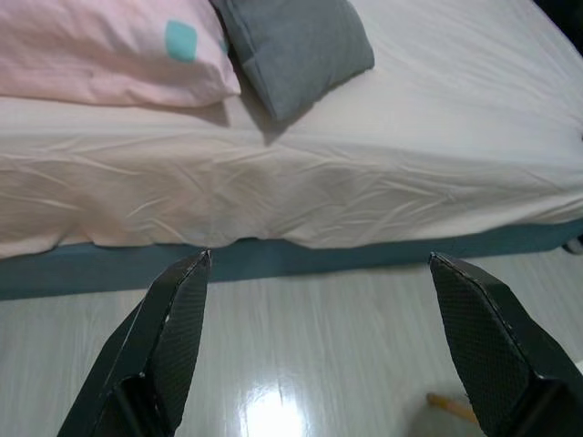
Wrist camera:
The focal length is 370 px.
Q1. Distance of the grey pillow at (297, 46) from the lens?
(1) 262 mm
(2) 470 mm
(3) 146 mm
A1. (2)

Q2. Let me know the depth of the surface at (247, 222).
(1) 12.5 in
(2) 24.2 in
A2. (2)

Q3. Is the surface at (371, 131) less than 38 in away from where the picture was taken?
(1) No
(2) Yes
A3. (2)

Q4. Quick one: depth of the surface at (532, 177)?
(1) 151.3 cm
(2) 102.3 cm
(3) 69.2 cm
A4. (3)

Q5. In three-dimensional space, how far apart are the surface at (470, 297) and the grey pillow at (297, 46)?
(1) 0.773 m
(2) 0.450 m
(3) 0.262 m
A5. (2)

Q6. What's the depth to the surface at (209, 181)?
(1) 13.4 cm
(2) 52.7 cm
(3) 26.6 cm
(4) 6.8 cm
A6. (2)

